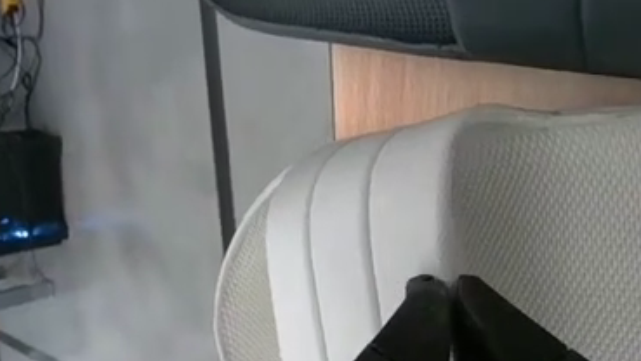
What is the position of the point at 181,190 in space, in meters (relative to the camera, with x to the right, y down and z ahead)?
(-0.450, 0.034, 1.942)

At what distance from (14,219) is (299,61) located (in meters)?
1.521

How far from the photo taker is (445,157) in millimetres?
121

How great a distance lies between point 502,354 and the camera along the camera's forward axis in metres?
0.069

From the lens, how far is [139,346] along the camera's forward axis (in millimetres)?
2270

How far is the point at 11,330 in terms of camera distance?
3.137 m

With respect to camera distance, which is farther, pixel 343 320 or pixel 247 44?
pixel 247 44

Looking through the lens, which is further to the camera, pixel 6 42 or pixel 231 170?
pixel 6 42

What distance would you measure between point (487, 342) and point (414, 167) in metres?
0.057

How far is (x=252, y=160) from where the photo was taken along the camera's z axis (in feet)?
5.515

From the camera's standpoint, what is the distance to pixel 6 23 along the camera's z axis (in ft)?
8.364

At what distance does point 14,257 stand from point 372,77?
2857 millimetres

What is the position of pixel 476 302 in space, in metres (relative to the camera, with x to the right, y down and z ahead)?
(0.025, 0.020, 0.087)

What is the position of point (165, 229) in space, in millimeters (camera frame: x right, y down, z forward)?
(-527, 175, 2040)

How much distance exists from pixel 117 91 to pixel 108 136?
18.5cm

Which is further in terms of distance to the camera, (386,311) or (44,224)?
(44,224)

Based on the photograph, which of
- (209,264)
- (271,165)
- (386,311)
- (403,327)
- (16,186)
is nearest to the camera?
(403,327)

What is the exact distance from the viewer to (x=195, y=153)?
1863 millimetres

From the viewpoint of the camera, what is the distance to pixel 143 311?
87.61 inches

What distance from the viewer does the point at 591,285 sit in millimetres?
113

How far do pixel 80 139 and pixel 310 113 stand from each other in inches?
49.40

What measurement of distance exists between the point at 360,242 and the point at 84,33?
7.721 feet

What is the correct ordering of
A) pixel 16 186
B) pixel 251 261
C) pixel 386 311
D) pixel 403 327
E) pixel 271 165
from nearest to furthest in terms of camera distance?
pixel 403 327, pixel 386 311, pixel 251 261, pixel 271 165, pixel 16 186
